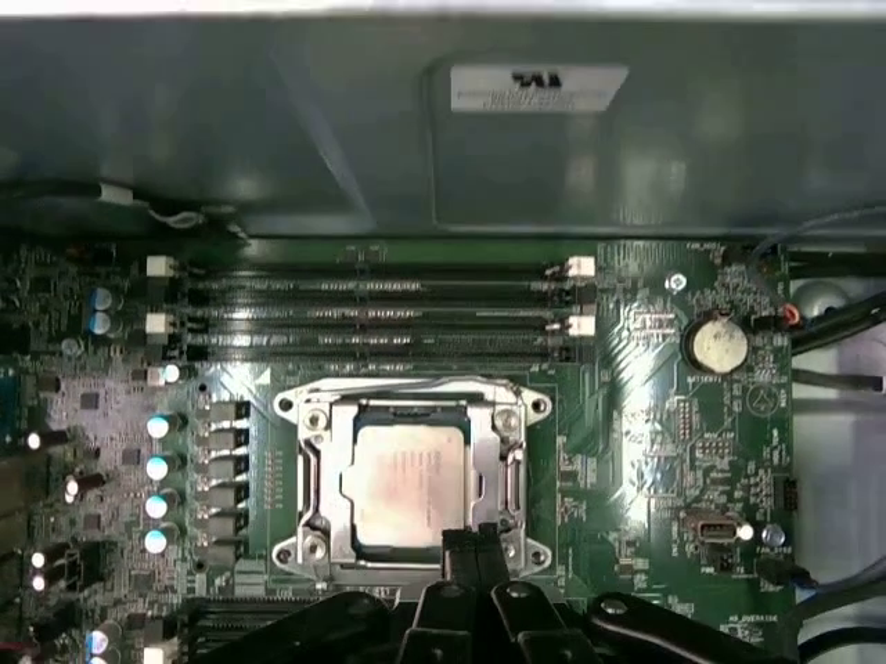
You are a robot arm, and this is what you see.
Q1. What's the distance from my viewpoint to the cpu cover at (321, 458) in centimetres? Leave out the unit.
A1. 19.9

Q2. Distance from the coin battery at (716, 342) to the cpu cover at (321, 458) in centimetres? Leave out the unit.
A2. 15.0

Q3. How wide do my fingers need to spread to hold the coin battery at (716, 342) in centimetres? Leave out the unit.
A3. 2.4

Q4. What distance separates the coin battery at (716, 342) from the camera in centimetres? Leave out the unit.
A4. 20.0

